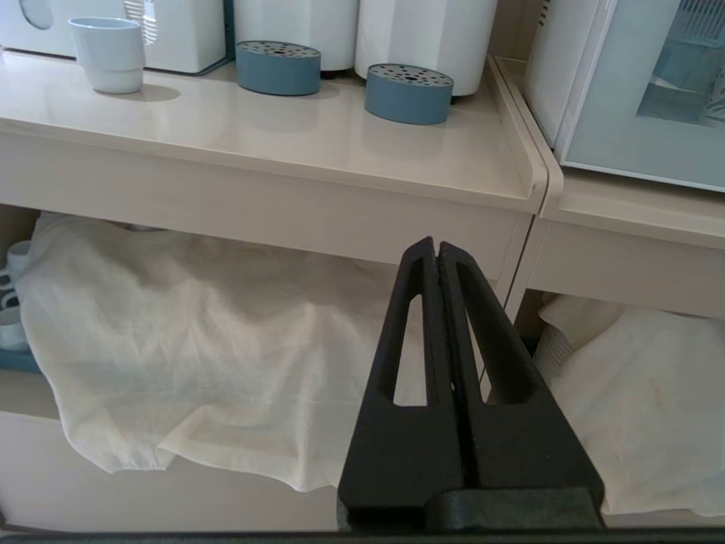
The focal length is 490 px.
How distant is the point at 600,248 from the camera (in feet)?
1.67

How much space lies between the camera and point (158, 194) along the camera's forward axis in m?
0.55

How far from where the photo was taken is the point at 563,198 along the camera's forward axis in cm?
50.4

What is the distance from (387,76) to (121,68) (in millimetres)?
325

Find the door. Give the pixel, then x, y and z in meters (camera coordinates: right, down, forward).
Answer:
[613, 152], at (0.280, -0.134, 0.530)

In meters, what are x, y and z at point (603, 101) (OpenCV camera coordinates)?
(0.255, -0.181, 0.504)

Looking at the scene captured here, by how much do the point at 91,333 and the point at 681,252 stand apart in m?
0.84

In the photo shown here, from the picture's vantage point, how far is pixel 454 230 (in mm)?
521

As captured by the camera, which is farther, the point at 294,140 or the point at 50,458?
the point at 50,458

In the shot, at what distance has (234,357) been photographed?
2.593ft

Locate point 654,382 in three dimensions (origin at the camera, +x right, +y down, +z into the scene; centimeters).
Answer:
(44.5, 16.8, 71.6)

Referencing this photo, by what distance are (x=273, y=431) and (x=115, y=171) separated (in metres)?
0.46

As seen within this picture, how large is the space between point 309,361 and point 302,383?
0.124 ft

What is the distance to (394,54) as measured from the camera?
0.72 meters

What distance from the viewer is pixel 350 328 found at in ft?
2.51

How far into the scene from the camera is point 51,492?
3.081 feet

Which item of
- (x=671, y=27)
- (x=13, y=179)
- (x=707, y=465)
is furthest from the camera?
(x=707, y=465)
